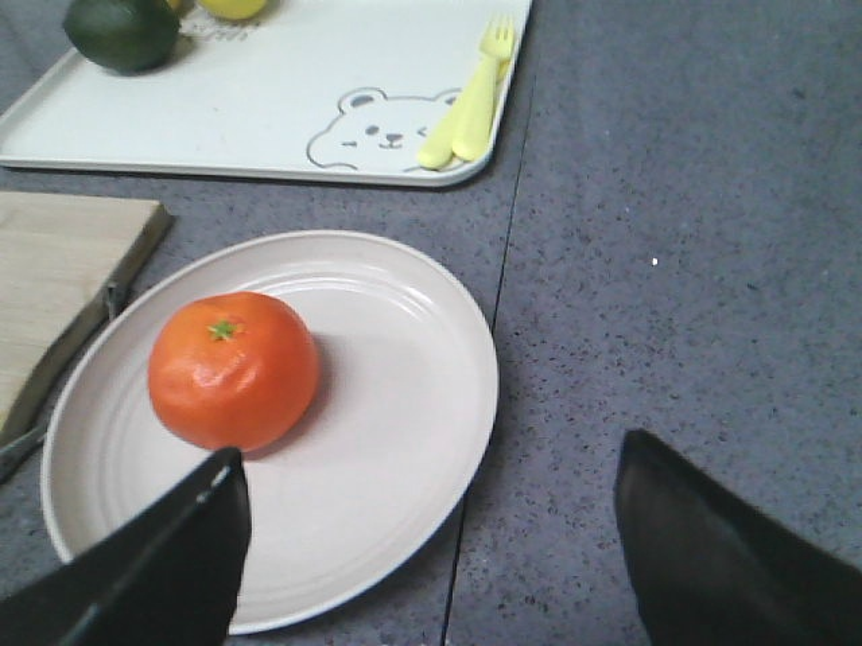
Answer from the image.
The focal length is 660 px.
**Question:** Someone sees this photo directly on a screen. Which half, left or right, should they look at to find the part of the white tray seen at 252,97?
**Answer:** Left.

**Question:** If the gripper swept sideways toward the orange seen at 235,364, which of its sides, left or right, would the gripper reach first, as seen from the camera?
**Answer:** Right.

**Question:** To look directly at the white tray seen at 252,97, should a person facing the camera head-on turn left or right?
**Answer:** Right.

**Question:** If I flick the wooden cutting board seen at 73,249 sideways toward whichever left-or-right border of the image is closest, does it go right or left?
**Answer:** Left.

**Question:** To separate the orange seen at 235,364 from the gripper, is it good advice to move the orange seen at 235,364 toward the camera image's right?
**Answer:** No.

